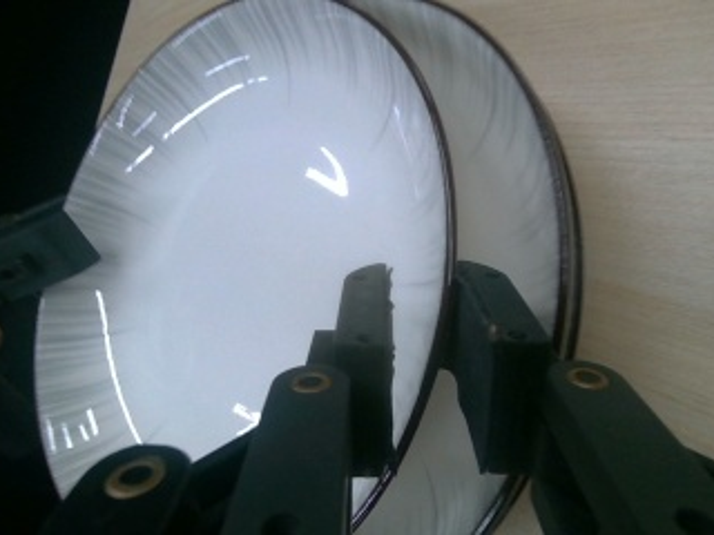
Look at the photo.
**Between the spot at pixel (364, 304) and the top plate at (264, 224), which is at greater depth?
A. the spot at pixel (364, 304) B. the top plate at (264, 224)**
B

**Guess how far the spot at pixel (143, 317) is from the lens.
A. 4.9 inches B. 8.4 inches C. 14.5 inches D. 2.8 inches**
B

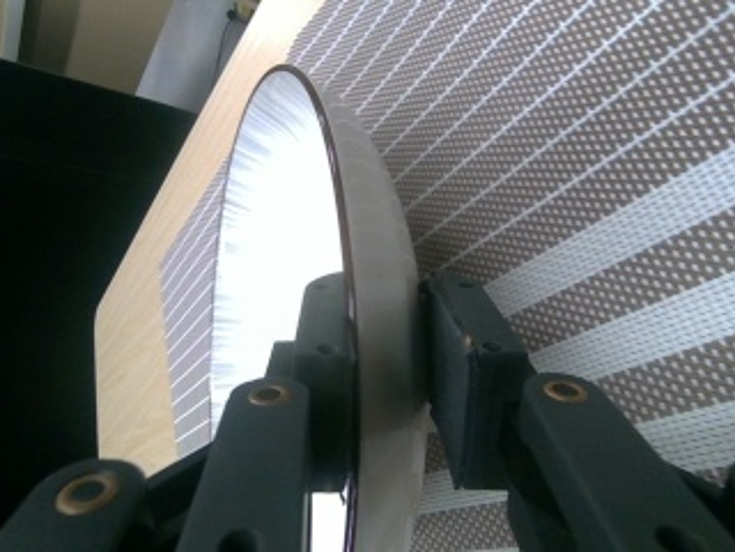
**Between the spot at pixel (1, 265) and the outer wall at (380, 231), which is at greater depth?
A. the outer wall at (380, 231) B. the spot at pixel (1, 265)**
B

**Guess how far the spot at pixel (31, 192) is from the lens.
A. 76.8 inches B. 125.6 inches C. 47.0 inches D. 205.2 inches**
C

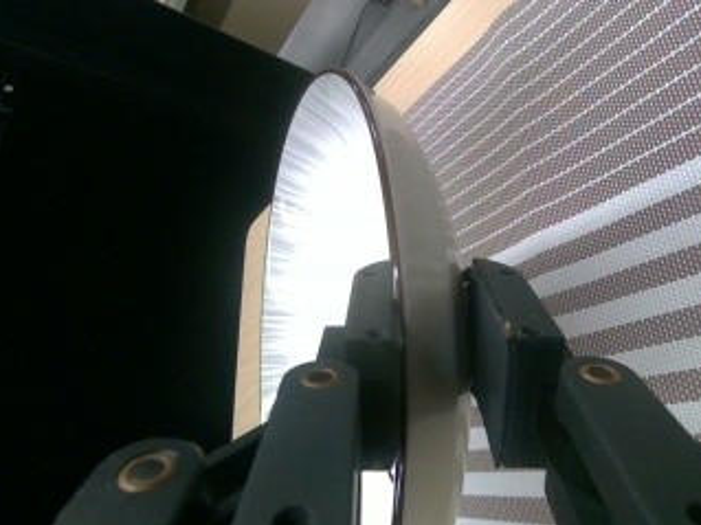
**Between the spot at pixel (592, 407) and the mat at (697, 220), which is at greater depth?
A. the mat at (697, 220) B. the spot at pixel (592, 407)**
A

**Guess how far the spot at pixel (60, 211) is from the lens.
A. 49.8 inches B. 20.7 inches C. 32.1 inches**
A

